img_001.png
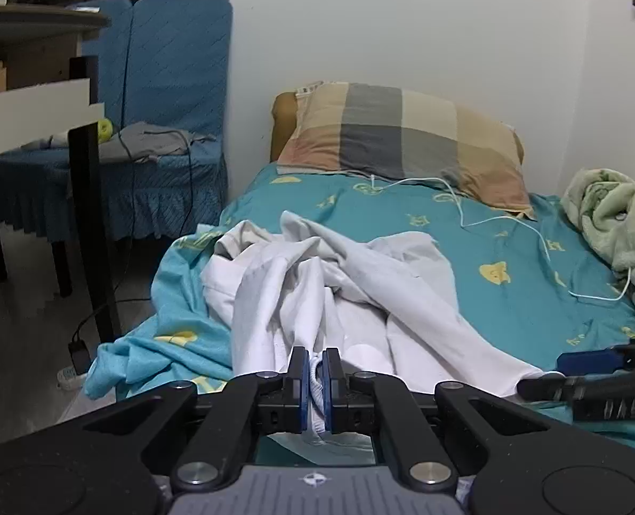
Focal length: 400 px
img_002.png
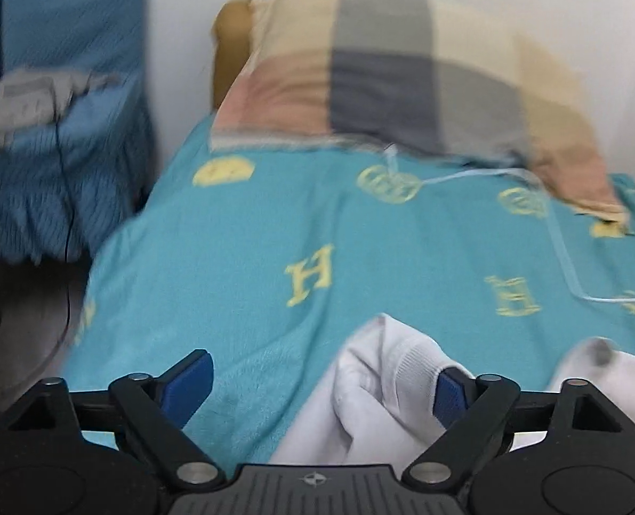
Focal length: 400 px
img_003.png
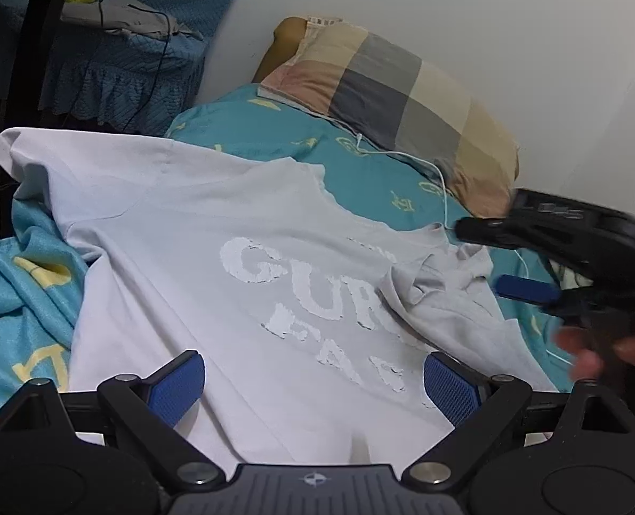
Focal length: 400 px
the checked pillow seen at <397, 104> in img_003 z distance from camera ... 90.2 cm
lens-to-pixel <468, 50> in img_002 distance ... 59.1 cm
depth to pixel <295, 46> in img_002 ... 56.1 cm
